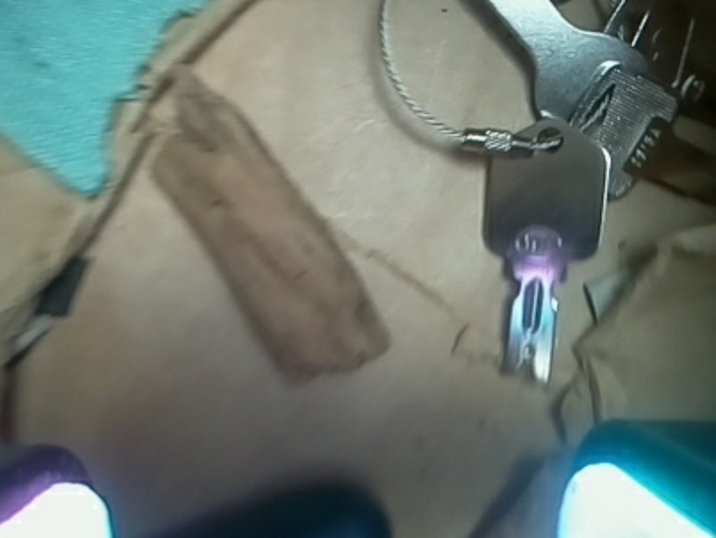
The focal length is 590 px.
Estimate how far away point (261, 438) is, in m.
0.12
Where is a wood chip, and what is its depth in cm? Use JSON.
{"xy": [268, 240], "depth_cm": 11.4}
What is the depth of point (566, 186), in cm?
11.9
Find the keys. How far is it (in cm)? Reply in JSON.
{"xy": [550, 142], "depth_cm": 11.8}
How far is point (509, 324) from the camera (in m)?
0.12
